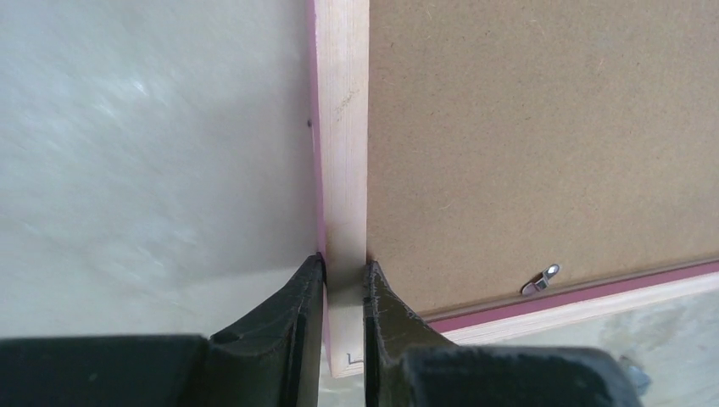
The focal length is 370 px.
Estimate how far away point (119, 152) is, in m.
0.12
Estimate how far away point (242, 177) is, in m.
0.13
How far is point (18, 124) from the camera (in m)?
0.10
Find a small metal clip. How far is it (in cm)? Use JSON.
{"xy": [537, 284], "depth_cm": 19.8}
